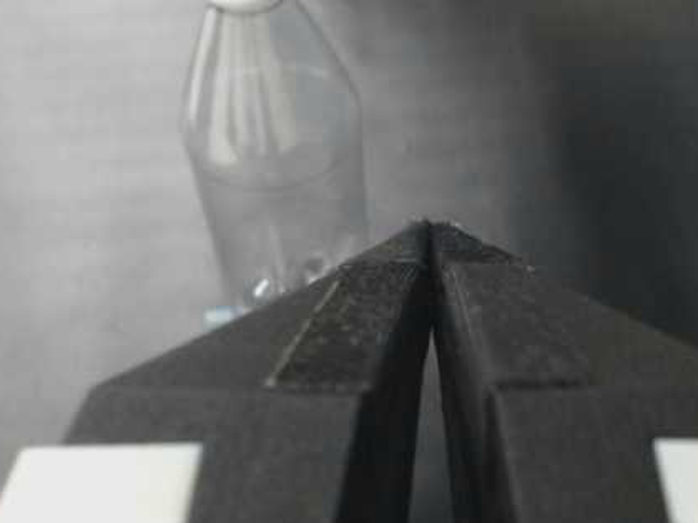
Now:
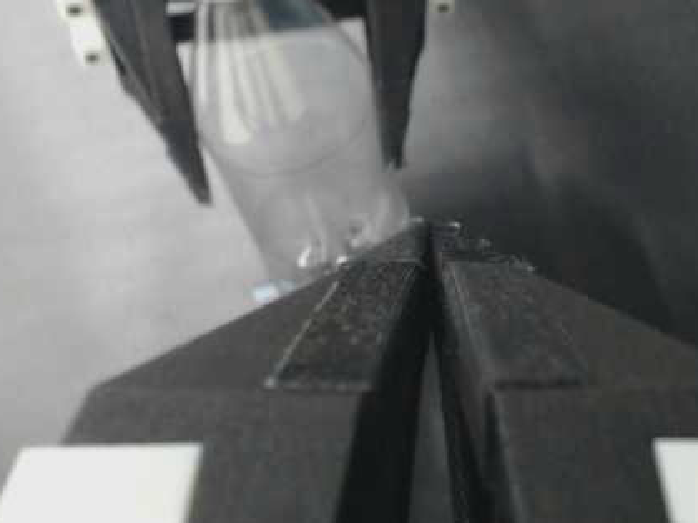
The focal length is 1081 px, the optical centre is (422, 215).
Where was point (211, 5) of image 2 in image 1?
[218, 14]
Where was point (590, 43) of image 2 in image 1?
[569, 112]
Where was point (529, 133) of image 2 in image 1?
[500, 190]
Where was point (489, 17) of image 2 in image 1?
[473, 72]
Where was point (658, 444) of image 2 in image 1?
on the gripper
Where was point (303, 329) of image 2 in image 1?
on the gripper
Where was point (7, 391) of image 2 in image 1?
out of view
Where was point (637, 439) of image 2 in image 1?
on the gripper
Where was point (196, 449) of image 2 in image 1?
on the gripper
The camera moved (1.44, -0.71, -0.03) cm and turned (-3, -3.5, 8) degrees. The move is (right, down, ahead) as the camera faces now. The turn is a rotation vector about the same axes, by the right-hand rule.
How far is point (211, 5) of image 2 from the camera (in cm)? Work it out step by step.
Same point in image 1: (218, 14)
Lens distortion: small
With the camera's turn undone = (218, 14) rotated by (3, 3.5, -8) degrees = (254, -17)
Parallax in x = 254 - 211 = 43 px
Pixels from centre = 254 - 422 = -168 px
Depth = (focal length * move right - pixels from centre * move ahead) / parallax = (1081 * 1.44 - (-168) * (-0.03)) / 43 = (1556.64 - 5.04) / 43 = 1551.6 / 43 = 36.1 cm
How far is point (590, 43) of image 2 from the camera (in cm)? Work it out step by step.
Same point in image 1: (569, 112)
Lens distortion: small
With the camera's turn undone = (569, 112) rotated by (3, 3.5, -8) degrees = (618, 29)
Parallax in x = 618 - 590 = 28 px
Pixels from centre = 618 - 422 = 196 px
Depth = (focal length * move right - pixels from centre * move ahead) / parallax = (1081 * 1.44 - 196 * (-0.03)) / 28 = (1556.64 - (-5.88)) / 28 = 1562.52 / 28 = 55.8 cm
